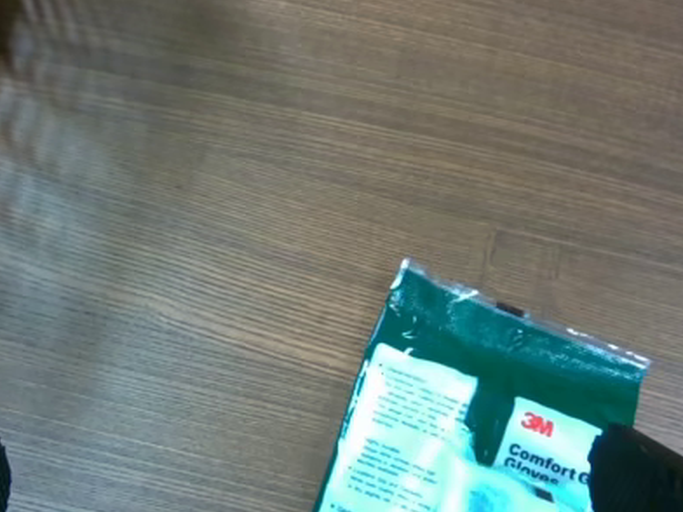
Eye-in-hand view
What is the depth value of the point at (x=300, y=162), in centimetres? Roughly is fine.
31 cm
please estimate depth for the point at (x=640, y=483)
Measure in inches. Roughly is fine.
3 in
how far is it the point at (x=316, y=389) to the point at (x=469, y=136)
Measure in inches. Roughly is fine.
6 in
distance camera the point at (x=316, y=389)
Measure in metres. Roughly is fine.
0.28 m
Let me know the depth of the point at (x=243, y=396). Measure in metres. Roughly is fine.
0.28 m
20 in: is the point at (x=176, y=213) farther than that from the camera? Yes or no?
no
